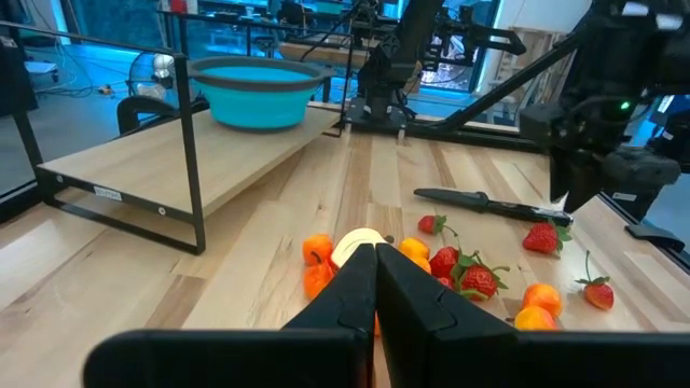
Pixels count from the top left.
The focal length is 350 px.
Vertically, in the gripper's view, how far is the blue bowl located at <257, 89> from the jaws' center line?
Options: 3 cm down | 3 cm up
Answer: 3 cm up
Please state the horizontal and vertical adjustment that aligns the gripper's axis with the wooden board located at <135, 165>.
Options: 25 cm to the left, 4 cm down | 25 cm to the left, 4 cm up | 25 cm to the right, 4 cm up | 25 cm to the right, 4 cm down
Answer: 25 cm to the left, 4 cm down
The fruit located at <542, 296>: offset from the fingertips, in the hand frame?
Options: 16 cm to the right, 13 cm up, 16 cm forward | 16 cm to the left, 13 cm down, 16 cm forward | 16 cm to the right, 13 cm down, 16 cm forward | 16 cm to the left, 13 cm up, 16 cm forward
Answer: 16 cm to the right, 13 cm down, 16 cm forward
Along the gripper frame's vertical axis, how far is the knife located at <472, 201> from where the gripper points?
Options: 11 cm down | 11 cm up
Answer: 11 cm down
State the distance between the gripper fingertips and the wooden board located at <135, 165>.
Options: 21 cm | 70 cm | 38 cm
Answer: 38 cm
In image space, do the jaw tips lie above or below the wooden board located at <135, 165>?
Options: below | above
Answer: below
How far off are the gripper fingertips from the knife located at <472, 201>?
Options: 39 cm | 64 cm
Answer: 39 cm
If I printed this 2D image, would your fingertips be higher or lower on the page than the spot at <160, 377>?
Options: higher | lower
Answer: higher
